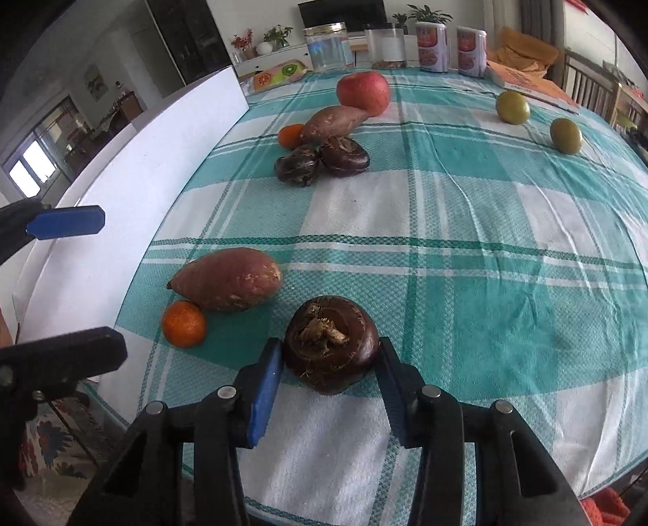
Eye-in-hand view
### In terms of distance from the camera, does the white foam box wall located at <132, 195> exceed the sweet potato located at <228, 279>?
yep

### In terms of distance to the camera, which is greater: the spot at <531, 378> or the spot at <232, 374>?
the spot at <232, 374>

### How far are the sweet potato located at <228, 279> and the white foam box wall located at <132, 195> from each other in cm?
roughly 18.2 centimetres

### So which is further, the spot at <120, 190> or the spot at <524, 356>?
the spot at <120, 190>

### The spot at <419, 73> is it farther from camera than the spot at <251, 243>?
yep

